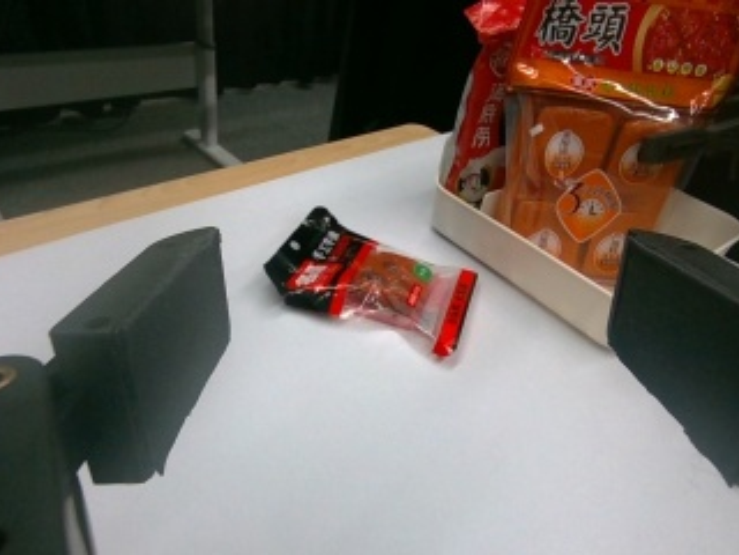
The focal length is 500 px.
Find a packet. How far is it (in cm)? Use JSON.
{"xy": [342, 276], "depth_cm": 37.5}
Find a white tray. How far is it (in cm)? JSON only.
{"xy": [691, 220], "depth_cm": 43.0}
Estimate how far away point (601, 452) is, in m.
0.314
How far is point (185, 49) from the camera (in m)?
1.648
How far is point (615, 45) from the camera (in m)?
0.373
